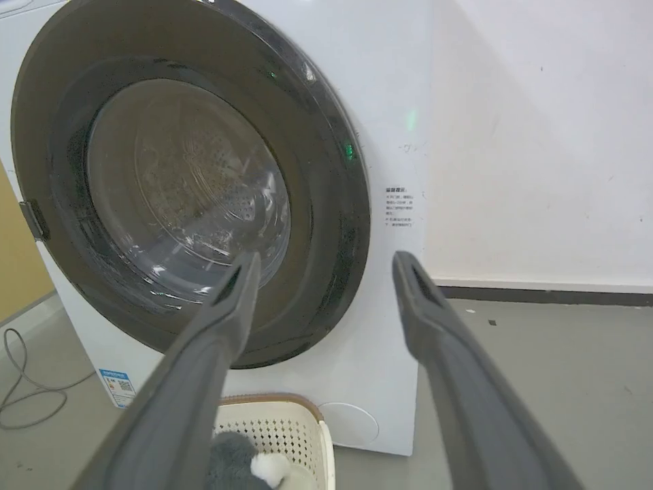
Between the spot at (62, 267) and the spot at (574, 219), how much farther out is the latter, in cm? Roughly is fine. Reply in plain English.

Around 34 centimeters, I think.

Give the depth of the spot at (377, 192) relative to the camera. (Unit: cm) Roughly is fine. Reply in plain English.

Roughly 38 centimeters from the viewpoint.

Which is further off, the spot at (211, 211) or the spot at (606, 343)? Reply in plain English.

The spot at (606, 343).

From where this photo was taken, how far away is the spot at (63, 222), in cm? Roughly is fine. Reply in plain English.

Maybe 46 centimeters.

